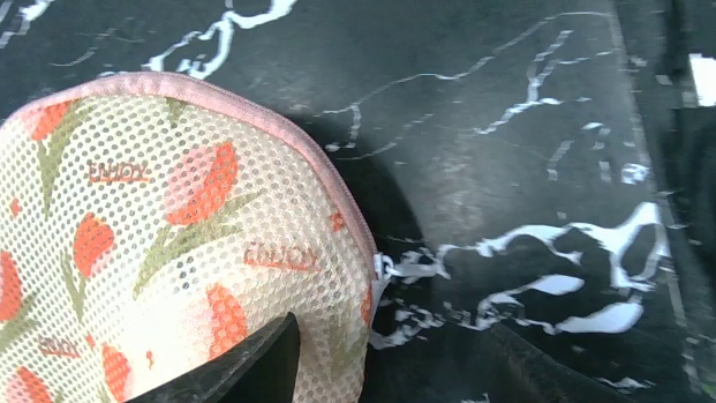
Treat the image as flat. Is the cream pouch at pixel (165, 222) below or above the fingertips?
Above.
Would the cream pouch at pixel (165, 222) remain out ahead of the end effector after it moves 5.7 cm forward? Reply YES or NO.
NO.
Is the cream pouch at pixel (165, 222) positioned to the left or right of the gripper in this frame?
left
